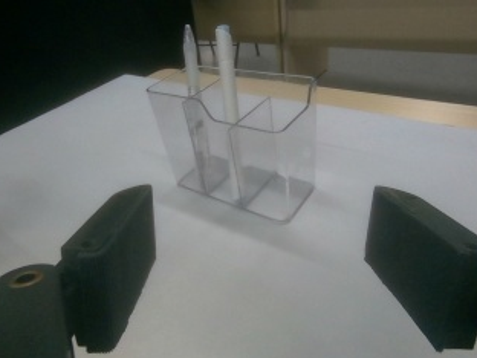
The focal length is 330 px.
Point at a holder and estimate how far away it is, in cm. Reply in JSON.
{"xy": [243, 162], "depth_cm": 25.5}
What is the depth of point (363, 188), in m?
0.292
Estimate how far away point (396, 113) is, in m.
0.428
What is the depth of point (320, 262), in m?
0.238
